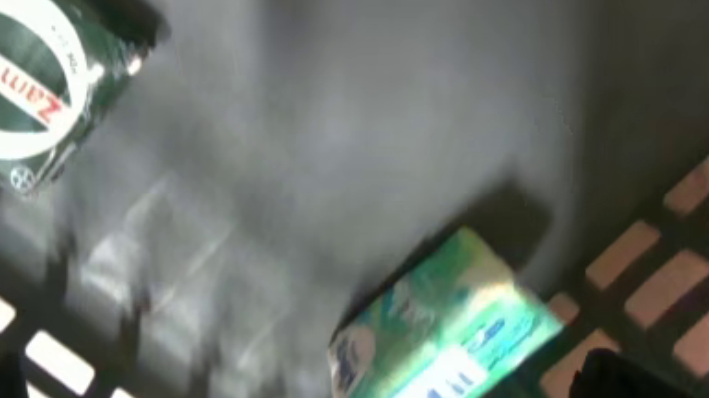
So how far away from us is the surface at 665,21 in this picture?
21.8 cm.
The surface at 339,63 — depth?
20.9 cm.
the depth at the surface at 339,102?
21.3 cm.
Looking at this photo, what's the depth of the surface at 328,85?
21.1 cm.
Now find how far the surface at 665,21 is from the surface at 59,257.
23.6 cm.
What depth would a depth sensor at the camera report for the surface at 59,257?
21.7 cm.
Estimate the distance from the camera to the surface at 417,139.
22.1 cm.
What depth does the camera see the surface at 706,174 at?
21.5 cm.
